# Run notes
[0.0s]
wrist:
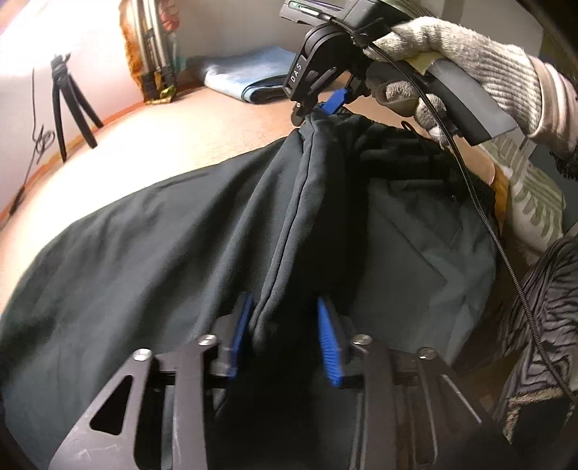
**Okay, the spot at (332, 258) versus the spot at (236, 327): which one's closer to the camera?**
spot at (236, 327)

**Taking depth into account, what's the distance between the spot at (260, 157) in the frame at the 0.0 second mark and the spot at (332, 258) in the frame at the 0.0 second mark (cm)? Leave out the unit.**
12.7

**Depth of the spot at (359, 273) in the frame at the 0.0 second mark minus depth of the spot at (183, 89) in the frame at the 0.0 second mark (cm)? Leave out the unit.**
-22.1

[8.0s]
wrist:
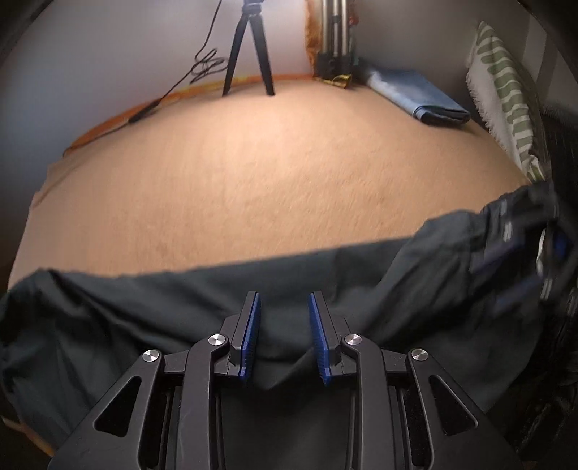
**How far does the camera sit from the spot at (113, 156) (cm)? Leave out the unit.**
23.9

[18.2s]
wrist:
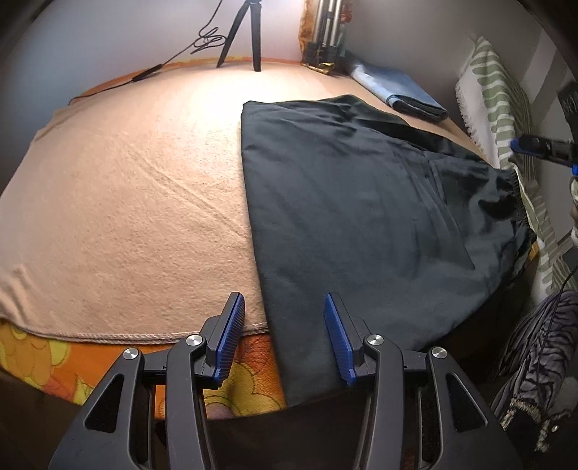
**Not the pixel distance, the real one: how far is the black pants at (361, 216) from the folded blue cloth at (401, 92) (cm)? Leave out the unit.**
44.3

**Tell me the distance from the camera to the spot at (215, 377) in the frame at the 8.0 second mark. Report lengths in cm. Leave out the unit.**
6.1

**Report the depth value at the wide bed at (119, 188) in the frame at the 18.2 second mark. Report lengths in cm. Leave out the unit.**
15.1

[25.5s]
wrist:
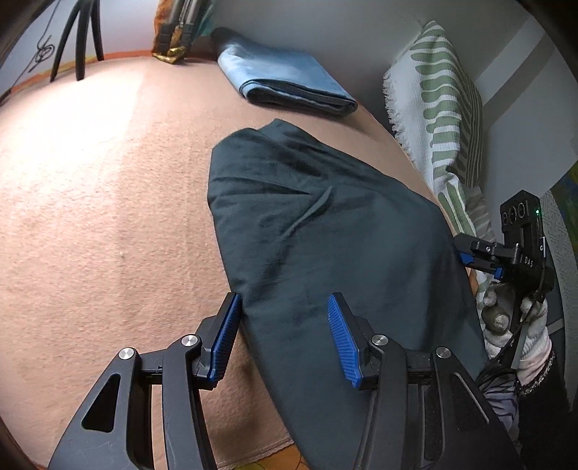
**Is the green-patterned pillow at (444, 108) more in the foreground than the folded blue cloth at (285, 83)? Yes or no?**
no

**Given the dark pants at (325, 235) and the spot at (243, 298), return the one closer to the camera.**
spot at (243, 298)

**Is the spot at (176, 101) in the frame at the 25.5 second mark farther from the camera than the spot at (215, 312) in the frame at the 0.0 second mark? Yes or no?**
yes

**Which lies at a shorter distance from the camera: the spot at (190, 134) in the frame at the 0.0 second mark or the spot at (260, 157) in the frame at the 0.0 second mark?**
spot at (260, 157) in the frame at the 0.0 second mark

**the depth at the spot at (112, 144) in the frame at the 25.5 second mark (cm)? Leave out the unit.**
13.4

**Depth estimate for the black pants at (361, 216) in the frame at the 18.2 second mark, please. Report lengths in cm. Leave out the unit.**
15.2

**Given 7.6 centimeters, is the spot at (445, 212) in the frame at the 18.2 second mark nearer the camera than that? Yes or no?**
no

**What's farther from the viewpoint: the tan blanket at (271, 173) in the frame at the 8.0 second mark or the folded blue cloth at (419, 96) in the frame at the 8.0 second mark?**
folded blue cloth

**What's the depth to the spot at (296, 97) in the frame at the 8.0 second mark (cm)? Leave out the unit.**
32.5

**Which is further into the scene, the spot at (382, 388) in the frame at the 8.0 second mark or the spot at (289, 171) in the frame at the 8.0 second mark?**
spot at (289, 171) in the frame at the 8.0 second mark

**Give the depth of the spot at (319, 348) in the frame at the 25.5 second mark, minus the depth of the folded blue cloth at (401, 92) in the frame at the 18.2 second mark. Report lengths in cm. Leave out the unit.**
-25.4

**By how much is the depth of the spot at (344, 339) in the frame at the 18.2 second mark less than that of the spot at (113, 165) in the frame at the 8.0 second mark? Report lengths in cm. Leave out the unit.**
15.1

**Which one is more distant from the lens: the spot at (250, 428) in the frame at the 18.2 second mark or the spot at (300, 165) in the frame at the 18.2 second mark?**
spot at (300, 165) in the frame at the 18.2 second mark

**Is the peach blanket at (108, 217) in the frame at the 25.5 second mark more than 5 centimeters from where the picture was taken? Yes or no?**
yes

